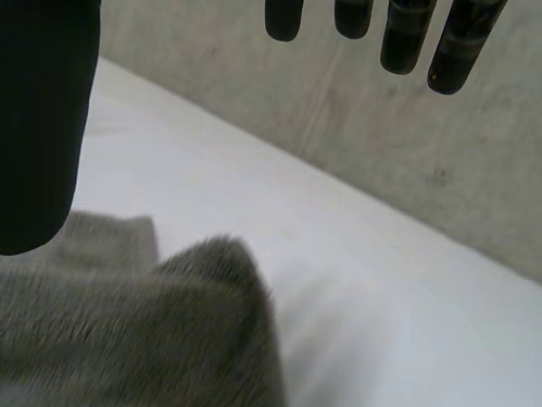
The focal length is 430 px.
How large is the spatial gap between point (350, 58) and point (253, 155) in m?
0.200

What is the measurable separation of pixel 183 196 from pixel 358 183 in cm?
31.8

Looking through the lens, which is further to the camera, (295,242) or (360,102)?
(360,102)

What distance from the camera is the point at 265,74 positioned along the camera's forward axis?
0.690m

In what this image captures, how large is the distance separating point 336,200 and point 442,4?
29.0 centimetres

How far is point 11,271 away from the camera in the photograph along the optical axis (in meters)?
0.151

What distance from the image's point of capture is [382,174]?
2.089 ft

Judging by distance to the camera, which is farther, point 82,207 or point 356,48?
point 356,48

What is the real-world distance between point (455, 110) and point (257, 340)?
50.1 cm

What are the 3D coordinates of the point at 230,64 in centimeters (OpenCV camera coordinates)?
(-6.8, -23.5, 71.7)

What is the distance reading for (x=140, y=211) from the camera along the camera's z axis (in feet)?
1.233

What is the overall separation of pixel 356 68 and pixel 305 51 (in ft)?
0.281

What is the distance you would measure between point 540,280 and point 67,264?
1.876 ft

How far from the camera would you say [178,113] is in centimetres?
68.5

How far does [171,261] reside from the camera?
207 millimetres

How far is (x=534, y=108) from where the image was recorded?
20.76 inches

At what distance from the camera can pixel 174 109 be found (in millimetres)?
696

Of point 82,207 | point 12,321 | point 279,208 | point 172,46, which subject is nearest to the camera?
point 12,321

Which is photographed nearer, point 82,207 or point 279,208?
point 82,207

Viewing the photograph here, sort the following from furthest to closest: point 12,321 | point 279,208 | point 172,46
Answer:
point 172,46 > point 279,208 > point 12,321

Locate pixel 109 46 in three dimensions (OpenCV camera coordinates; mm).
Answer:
(-322, -313, 837)

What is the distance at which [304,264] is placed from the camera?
1.328 ft

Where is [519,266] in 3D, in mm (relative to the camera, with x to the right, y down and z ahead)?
(334, 84, 576)
